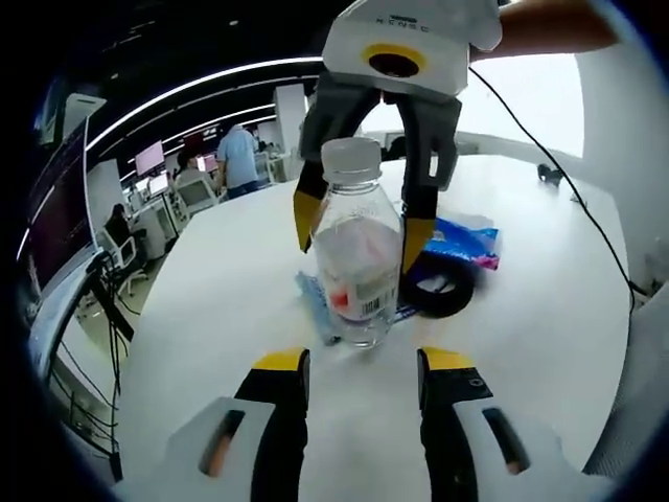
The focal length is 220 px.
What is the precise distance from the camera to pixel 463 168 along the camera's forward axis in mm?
881

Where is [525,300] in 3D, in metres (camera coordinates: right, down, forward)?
(0.214, 0.054, 0.217)

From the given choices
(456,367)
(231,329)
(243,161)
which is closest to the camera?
(456,367)

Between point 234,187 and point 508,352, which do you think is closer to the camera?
point 508,352

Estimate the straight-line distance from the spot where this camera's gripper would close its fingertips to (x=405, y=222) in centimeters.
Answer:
8.6

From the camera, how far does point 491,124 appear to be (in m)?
1.895

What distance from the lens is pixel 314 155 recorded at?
131mm

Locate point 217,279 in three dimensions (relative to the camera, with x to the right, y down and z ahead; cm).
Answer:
(-24.1, 3.8, 33.0)

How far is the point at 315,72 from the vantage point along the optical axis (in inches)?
152.11

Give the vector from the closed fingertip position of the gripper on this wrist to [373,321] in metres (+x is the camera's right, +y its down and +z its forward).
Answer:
(0.015, -0.004, 0.032)

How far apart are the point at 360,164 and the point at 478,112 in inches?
115.92

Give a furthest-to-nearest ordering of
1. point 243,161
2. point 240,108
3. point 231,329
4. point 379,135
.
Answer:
point 240,108
point 379,135
point 243,161
point 231,329

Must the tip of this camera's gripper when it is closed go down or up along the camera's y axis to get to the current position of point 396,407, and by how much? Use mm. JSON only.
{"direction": "down", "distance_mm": 71}

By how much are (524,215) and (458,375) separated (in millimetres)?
530

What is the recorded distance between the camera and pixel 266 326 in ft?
0.777

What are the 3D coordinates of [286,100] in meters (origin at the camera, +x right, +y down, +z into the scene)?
(-1.770, -3.999, 4.398)

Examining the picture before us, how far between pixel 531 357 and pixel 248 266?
16.86 inches

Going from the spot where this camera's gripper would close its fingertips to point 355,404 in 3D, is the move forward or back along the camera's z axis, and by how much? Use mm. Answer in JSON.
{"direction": "forward", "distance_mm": 30}

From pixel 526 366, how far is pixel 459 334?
84 mm

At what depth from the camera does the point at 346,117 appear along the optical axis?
11.9 cm

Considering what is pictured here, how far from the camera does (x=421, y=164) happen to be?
0.418 ft

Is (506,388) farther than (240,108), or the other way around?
(240,108)

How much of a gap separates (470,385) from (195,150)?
11.670ft

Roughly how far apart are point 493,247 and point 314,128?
0.255m

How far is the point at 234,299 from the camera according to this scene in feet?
0.927

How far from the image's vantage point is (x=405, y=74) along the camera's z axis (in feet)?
0.244

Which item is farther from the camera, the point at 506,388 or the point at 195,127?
the point at 195,127
